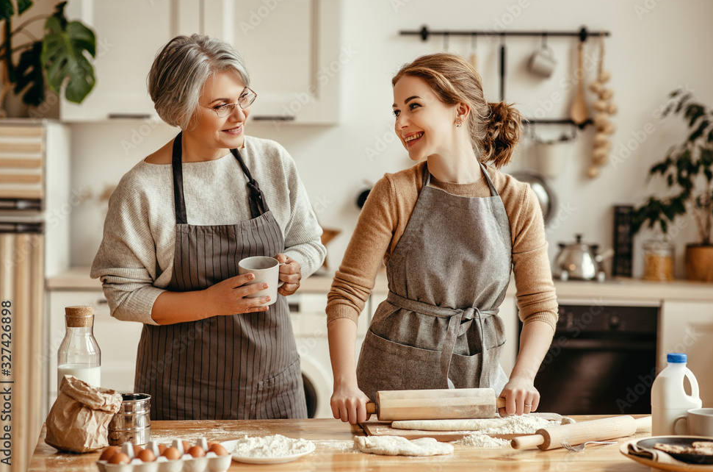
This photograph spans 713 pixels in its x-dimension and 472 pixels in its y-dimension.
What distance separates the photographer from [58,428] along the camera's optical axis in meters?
1.09

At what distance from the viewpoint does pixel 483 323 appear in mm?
1417

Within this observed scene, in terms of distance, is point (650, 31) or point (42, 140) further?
point (650, 31)

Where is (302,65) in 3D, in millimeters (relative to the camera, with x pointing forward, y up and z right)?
(2911, 735, -231)

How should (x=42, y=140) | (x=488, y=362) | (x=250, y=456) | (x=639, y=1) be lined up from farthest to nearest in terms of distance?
(x=639, y=1), (x=42, y=140), (x=488, y=362), (x=250, y=456)

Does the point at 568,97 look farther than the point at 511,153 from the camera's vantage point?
Yes

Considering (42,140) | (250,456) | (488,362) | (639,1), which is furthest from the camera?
(639,1)

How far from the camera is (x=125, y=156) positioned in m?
3.23

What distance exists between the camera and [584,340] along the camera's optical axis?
2.81 meters

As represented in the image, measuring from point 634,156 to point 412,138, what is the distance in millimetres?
2281

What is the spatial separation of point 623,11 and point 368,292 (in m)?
2.55

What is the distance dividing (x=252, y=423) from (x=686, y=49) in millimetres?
2935

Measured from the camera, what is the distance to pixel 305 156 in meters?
3.29

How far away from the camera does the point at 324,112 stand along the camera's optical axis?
116 inches

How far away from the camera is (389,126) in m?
3.29

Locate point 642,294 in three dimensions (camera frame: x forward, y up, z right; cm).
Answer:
(279, -24, 118)

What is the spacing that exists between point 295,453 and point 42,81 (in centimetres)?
251

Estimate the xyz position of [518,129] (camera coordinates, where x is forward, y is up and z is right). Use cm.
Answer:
(151, 24, 36)

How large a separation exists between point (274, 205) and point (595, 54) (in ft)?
7.54

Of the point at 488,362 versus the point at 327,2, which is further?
the point at 327,2

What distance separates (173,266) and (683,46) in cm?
283

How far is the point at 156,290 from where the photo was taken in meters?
1.44

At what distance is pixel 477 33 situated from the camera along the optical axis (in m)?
3.24
